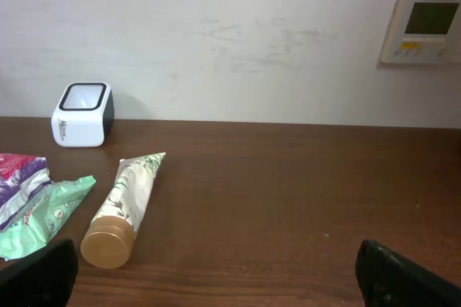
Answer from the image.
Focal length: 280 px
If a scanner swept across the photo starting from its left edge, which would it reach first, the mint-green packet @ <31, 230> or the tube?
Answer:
the mint-green packet
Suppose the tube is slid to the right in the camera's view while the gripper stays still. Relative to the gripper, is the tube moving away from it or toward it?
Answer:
toward it
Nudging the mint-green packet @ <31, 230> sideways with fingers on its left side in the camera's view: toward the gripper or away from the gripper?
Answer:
toward the gripper
